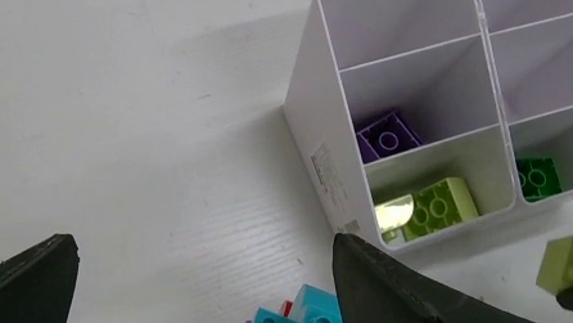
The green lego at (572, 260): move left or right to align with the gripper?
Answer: left
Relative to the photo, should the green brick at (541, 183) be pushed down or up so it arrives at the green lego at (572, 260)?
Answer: down
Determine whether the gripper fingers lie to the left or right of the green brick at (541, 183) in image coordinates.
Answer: left
